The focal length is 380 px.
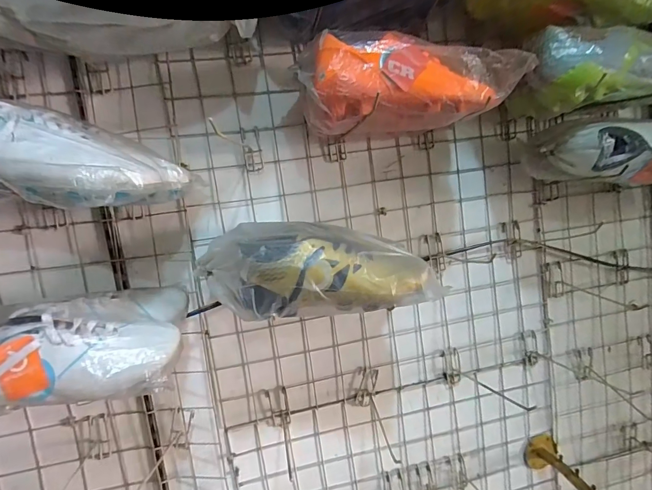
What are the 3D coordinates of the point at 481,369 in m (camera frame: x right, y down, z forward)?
(0.282, 0.226, 0.681)

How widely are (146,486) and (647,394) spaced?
3.123 feet

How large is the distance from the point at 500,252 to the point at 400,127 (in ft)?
0.970

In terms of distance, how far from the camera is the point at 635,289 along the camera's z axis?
729mm

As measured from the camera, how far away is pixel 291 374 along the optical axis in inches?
24.42

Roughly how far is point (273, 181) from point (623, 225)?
0.656 m

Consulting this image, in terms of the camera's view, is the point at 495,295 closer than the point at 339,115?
No

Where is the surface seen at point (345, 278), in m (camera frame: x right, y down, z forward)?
(0.022, 0.039, 0.436)

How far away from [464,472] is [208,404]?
48.7 centimetres

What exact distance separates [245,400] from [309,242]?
32.9cm

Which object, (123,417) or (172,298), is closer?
(172,298)

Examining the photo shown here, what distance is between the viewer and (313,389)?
63.1 centimetres

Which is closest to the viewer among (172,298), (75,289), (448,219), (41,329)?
(41,329)

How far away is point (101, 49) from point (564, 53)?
55.8 centimetres

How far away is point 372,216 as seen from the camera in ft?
2.032

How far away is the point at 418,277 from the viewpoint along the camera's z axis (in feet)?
1.485

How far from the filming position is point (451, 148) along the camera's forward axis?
63.1 centimetres

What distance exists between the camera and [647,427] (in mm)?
760

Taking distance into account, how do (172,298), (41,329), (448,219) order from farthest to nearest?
(448,219), (172,298), (41,329)

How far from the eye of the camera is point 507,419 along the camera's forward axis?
27.79 inches

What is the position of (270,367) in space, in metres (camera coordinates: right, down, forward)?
(-0.091, 0.200, 0.613)

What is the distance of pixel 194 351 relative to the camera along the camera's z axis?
0.588 metres

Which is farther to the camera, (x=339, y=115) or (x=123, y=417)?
(x=123, y=417)
